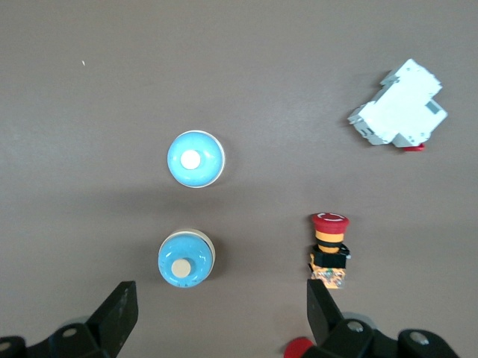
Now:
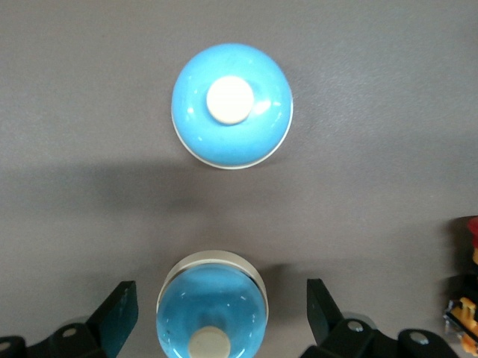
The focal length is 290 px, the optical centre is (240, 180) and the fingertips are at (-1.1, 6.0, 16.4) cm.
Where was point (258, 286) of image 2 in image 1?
[208, 245]
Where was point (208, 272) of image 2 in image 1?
[183, 237]
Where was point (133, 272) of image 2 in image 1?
[147, 240]
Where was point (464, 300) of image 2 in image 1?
[311, 255]
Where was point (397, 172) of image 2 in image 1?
[280, 190]
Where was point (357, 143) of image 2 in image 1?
[259, 175]
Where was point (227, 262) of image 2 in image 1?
[194, 233]
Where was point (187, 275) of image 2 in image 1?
[173, 238]
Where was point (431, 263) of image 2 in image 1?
[299, 238]
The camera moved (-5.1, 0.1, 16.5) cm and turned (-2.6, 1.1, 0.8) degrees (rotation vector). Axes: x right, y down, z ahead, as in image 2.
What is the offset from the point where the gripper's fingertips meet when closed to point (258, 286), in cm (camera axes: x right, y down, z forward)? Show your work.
Match in image 1: (208, 245)
Lens distortion: small
Corrected for the turn = (208, 245) rotated by (2.6, -1.1, -0.8) degrees = (203, 232)
Parallax in x = 203 - 258 = -55 px
Pixels from centre = 203 - 240 = -37 px
Depth = (focal length * move right - pixels from centre * move ahead) / parallax = (290 * (-5.1) - (-37) * 16.5) / (-55) = (-1479 - (-610.5)) / (-55) = -868.5 / (-55) = 15.8 cm
Right of the camera = (x - centre x) * depth / focal length = (258 - 240) * 15.8 / 290 = 1.0 cm
Down from the camera = (y - centre y) * depth / focal length = (286 - 180) * 15.8 / 290 = 5.8 cm
From the fingertips = (right, down, depth) - fingertips = (1.0, 5.8, 15.8) - (-1.1, 6.0, 16.4) = (2.1, -0.2, -0.6) cm
Would the fingertips close on that exact spot? maybe
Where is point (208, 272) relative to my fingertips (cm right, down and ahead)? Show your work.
Match in image 1: (183, 237)
Lens distortion: small
Corrected for the turn = (183, 237) rotated by (2.6, -1.1, -0.8) degrees = (178, 224)
Parallax in y = 224 - 272 = -48 px
Pixels from centre = 224 - 180 = 44 px
Depth = (focal length * move down - pixels from centre * move ahead) / parallax = (290 * 0.1 - 44 * 16.5) / (-48) = (29 - 726) / (-48) = -697 / (-48) = 14.5 cm
Right of the camera = (x - centre x) * depth / focal length = (208 - 240) * 14.5 / 290 = -1.6 cm
Down from the camera = (y - centre y) * depth / focal length = (272 - 180) * 14.5 / 290 = 4.6 cm
From the fingertips = (right, down, depth) - fingertips = (-1.6, 4.6, 14.5) - (-1.1, 6.0, 16.4) = (-0.5, -1.4, -1.9) cm
Would the fingertips close on that exact spot? maybe
